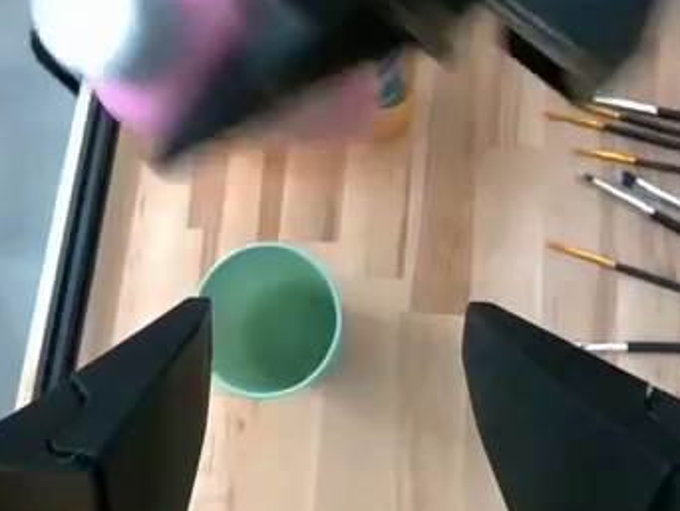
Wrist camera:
Suppose the picture is mirrored left-to-right. Is the green cup @ (267, 285) then to the right or left of the brush @ (581, 253)? Answer: right
To move the view from the brush @ (581, 253) over to the green cup @ (267, 285), should the frame pan right or left? Answer: left
